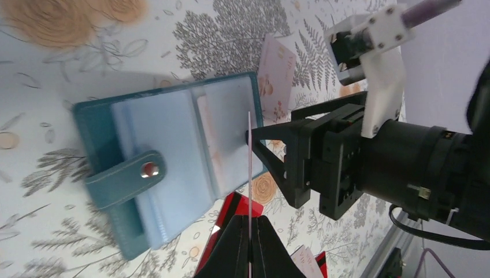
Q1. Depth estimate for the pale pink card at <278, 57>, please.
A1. 27.4 centimetres

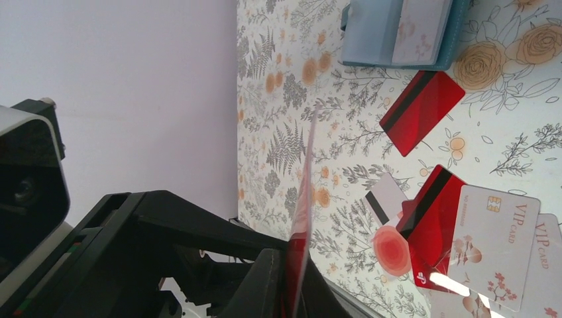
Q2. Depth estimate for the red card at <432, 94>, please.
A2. 27.0 centimetres

